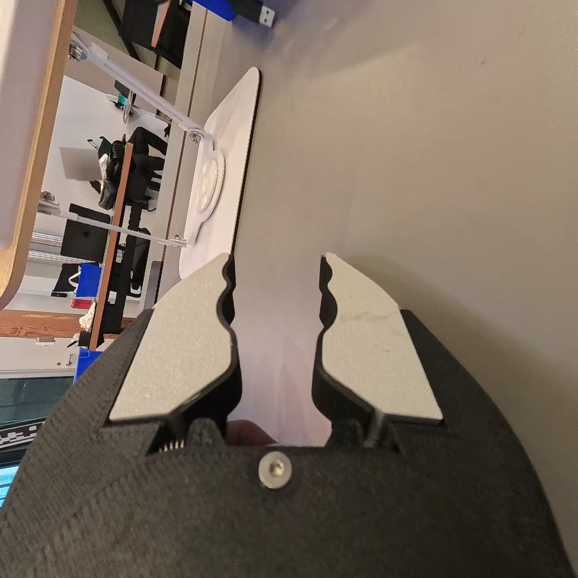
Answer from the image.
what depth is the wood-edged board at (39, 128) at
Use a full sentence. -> The wood-edged board at (39, 128) appears at a camera distance of 192 mm.
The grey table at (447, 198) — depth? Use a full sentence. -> The grey table at (447, 198) has a depth from the camera of 109 mm.
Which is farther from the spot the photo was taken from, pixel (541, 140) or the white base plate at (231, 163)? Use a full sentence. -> Seen from the camera, of pixel (541, 140) and the white base plate at (231, 163) the further one is the white base plate at (231, 163).
